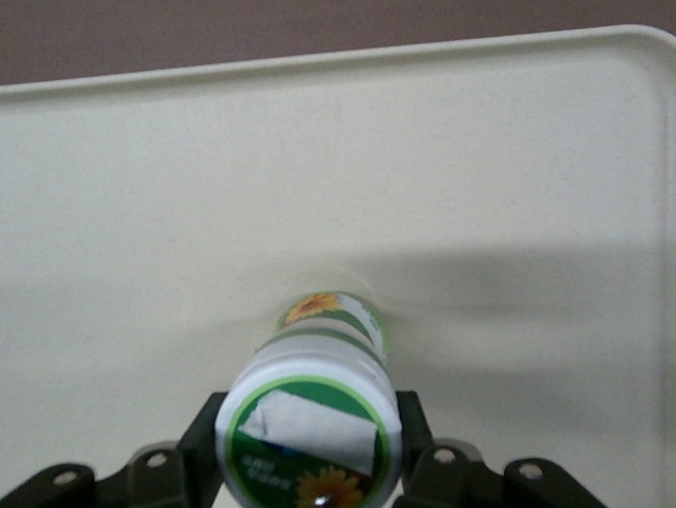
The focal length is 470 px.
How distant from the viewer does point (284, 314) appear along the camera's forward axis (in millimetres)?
207

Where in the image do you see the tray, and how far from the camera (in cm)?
(533, 175), 20.2 cm

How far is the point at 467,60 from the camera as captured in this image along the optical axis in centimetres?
19.8

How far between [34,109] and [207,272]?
10.9 cm

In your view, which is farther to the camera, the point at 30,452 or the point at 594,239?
the point at 30,452

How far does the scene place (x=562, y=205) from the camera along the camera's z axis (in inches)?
7.96

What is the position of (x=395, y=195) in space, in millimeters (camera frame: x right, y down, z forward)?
(26, -26, 207)

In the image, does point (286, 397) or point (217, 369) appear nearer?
point (286, 397)

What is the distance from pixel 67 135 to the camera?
21.5 centimetres

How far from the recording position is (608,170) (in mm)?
199

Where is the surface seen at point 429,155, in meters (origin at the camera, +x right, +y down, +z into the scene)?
(0.040, -0.043, 0.204)

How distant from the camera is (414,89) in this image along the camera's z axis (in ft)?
0.659

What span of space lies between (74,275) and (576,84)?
9.59 inches

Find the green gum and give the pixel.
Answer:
[311, 427]

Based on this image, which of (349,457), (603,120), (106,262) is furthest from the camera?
(106,262)

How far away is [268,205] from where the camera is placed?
21.2 cm

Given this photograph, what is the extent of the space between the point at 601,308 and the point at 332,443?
0.151m

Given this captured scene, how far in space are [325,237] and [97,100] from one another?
121mm

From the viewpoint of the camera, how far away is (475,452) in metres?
0.109
